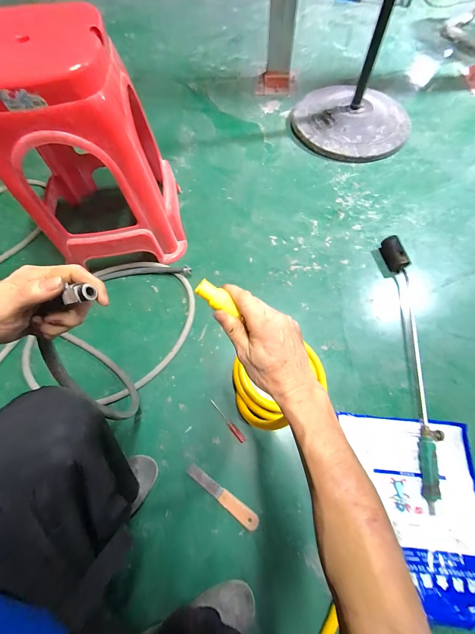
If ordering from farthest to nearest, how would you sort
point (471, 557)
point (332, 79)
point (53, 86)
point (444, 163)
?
point (332, 79) > point (444, 163) > point (471, 557) > point (53, 86)

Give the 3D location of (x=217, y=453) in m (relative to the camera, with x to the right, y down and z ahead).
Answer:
(-0.047, 0.316, 0.600)

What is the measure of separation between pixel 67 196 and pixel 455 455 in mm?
1340

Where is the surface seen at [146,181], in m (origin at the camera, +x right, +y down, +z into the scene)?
(-0.214, -0.319, 0.613)

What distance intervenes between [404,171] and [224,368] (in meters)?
0.958

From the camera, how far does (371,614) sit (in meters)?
0.194

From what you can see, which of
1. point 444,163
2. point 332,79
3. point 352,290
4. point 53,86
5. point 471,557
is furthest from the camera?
point 332,79

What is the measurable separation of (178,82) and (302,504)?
1.623m

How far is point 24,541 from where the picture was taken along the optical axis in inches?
9.82

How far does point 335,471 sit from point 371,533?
48 millimetres

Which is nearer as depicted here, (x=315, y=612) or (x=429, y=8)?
(x=315, y=612)

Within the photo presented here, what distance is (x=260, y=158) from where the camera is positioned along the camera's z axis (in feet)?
3.240

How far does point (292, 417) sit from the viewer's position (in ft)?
0.866

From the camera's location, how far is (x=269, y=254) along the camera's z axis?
2.684ft

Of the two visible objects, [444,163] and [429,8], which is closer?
[444,163]

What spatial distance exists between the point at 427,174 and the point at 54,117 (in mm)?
1137

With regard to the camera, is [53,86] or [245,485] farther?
[245,485]

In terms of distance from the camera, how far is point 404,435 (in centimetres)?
60.4

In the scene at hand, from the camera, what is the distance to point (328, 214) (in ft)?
2.886

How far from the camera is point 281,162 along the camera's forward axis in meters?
0.986

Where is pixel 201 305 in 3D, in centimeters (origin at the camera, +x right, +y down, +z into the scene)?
(-10.3, -3.4, 74.0)

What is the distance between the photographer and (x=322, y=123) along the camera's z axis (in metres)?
1.004

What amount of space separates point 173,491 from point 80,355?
16.27 inches
